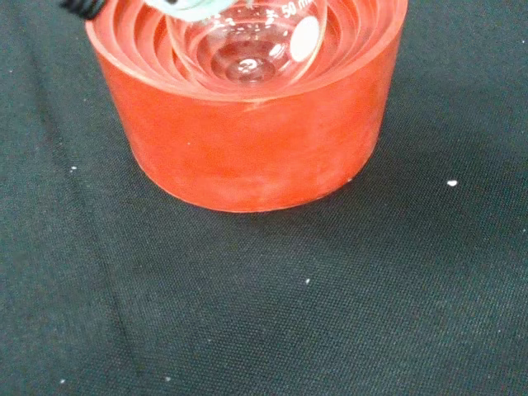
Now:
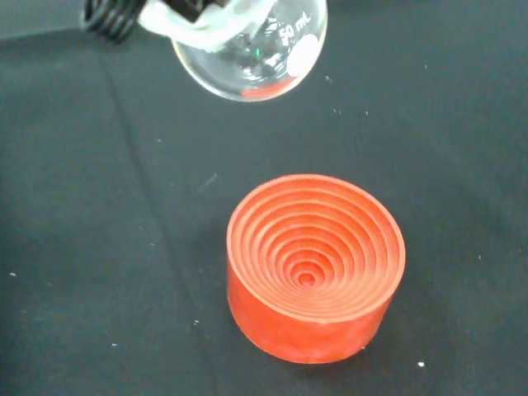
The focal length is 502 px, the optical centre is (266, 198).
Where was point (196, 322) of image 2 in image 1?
[73, 168]
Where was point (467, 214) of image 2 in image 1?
out of view
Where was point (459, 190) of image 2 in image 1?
out of view
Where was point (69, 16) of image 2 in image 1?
out of view
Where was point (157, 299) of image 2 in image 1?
[10, 144]
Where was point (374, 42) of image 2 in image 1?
out of view
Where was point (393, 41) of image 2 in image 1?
out of view
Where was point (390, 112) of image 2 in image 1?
out of view
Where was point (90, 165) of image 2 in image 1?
out of view
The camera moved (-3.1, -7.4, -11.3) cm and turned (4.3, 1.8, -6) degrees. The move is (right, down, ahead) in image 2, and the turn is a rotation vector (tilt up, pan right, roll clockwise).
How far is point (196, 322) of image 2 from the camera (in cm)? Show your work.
Same point in image 1: (73, 168)
Lens distortion: small
Without the rotation = (73, 168) rotated by (-4.3, -1.8, 6) degrees = (58, 184)
Parallax in x = 58 - 196 = -138 px
Pixels from centre = 58 - 266 = -208 px
Depth = (focal length * move right - pixels from centre * move ahead) / parallax = (502 * (-3.1) - (-208) * (-11.3)) / (-138) = (-1556.2 - 2350.4) / (-138) = -3906.6 / (-138) = 28.3 cm
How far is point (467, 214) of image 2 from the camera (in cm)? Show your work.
Same point in image 1: out of view, so can't triangulate
Estimated depth ~ 34.7 cm
